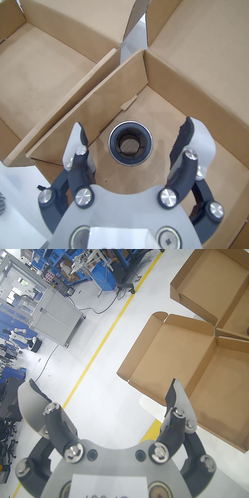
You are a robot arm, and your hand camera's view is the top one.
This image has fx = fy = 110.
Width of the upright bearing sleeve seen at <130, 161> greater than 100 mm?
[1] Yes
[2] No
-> 2
